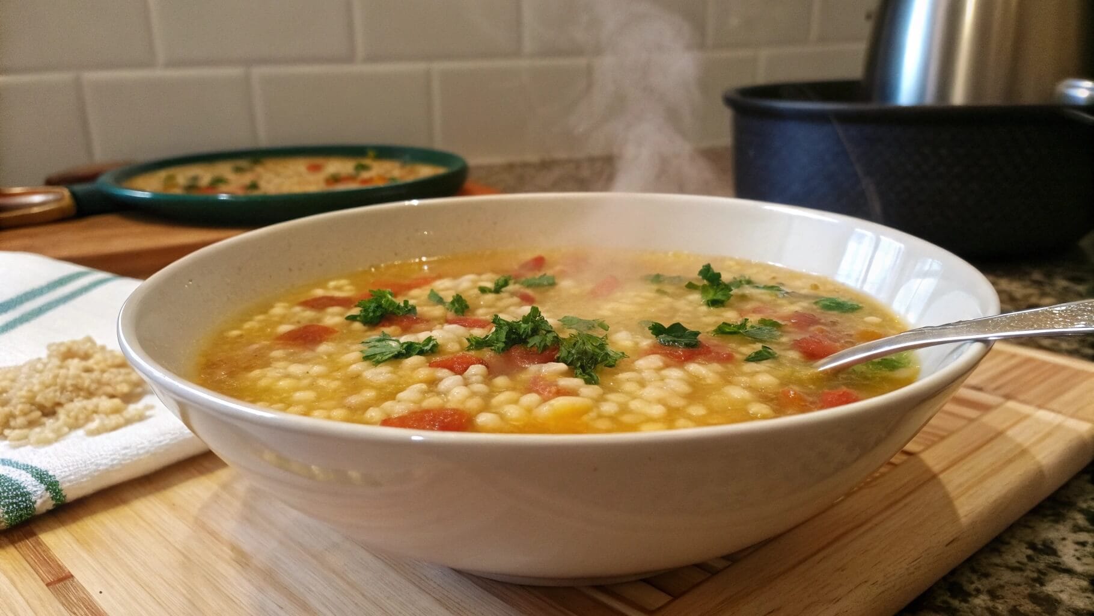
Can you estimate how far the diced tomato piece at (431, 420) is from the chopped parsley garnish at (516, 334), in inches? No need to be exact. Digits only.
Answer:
2
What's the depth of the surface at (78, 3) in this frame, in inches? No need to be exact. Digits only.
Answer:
21
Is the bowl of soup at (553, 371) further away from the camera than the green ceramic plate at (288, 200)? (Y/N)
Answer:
N
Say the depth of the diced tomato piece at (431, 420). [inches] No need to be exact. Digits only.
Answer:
11
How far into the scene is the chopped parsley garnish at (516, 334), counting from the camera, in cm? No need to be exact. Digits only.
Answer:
33
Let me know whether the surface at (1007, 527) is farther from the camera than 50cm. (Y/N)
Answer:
N
